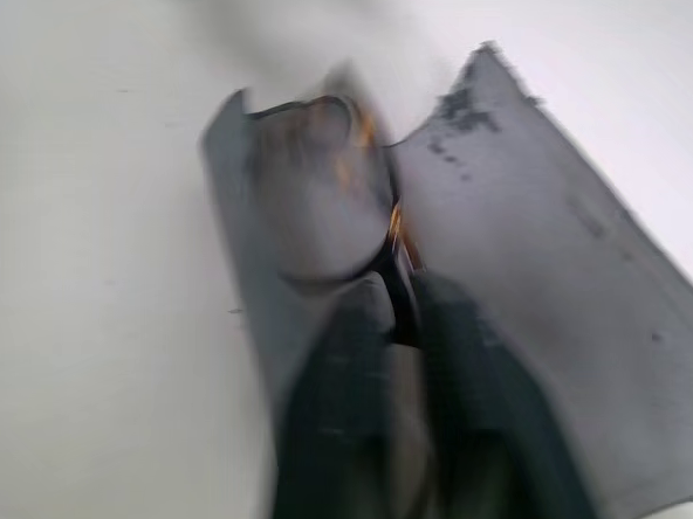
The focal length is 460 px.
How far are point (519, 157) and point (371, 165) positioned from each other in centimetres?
5.0

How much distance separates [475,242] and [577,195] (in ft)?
0.132

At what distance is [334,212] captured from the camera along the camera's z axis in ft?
0.443

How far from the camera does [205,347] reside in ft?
0.406

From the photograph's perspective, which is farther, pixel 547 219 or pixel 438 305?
pixel 547 219

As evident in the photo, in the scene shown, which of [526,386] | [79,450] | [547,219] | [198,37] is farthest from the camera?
[198,37]

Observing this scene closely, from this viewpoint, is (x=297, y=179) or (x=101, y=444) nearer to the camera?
(x=101, y=444)

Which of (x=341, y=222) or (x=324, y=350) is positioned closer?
(x=324, y=350)

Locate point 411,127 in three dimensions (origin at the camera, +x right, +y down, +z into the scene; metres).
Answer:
(0.023, -0.046, 0.162)

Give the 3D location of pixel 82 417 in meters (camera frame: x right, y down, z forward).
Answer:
(-0.065, 0.039, 0.113)

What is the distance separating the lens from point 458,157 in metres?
0.153

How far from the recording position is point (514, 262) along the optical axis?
0.425 feet

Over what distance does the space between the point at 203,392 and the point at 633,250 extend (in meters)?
0.129

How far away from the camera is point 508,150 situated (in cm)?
15.5

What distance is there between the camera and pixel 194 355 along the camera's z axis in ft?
0.402

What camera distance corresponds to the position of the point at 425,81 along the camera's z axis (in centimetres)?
19.4

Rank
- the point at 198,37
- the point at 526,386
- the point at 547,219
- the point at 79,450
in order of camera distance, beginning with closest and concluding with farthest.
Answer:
the point at 526,386, the point at 79,450, the point at 547,219, the point at 198,37

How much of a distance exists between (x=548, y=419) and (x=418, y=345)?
2.4 centimetres

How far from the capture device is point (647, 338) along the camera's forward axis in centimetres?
12.6

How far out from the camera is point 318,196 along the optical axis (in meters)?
0.137

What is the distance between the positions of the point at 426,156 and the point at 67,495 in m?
0.135

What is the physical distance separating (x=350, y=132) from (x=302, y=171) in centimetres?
2.5

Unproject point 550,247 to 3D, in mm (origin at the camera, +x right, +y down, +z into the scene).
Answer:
(59, -4, 132)
